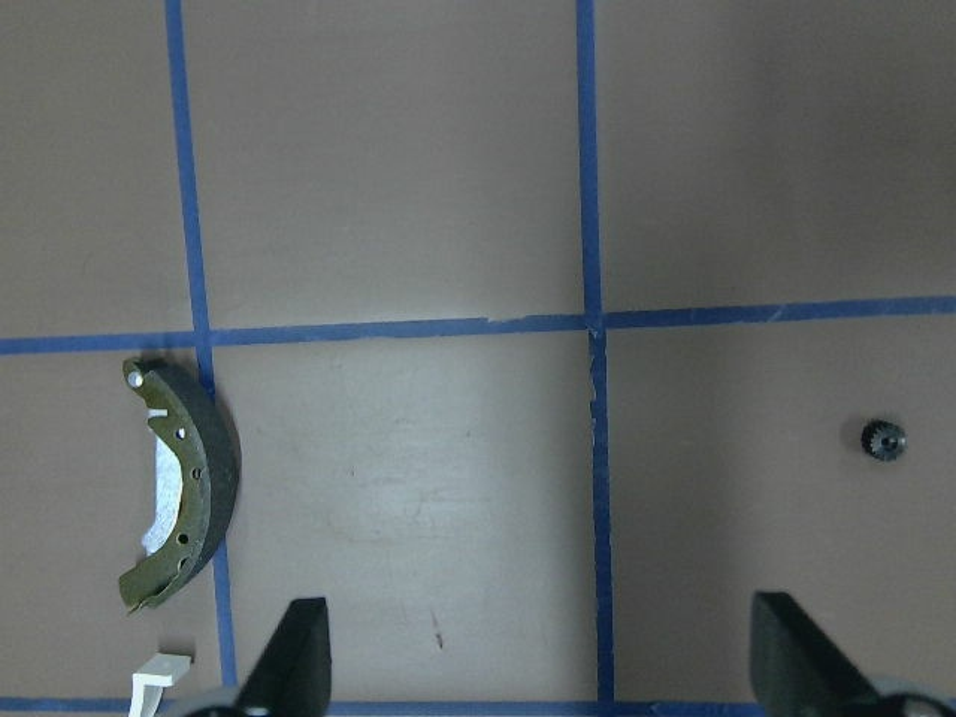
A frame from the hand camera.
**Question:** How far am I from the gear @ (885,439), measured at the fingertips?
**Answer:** Approximately 323 mm.

